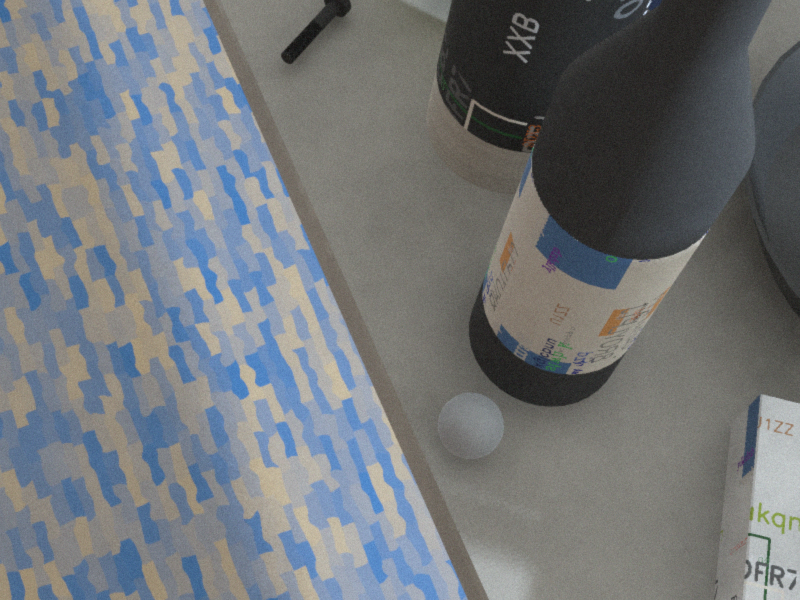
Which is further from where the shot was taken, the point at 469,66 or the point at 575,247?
the point at 469,66

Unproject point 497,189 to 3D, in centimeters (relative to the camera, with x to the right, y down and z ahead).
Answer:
(5.1, -5.8, 65.3)

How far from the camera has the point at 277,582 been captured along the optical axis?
4.366ft

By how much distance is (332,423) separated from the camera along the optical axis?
1418mm

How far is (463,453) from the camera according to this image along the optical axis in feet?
1.870

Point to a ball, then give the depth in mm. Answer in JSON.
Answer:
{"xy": [470, 425], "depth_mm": 564}

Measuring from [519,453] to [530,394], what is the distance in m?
0.028

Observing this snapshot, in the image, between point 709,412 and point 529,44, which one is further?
point 709,412

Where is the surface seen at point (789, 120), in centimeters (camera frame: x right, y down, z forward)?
(21.3, -9.8, 68.5)

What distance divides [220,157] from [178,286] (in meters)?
0.187

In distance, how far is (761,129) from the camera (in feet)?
2.150

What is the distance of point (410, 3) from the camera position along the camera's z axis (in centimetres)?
70.6

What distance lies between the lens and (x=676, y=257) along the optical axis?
47.9 cm

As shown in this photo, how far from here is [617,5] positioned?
527mm

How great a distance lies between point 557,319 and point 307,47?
0.245 metres

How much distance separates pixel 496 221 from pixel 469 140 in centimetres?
4.7

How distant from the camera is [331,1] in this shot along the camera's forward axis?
2.250 ft

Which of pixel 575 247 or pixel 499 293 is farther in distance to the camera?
pixel 499 293
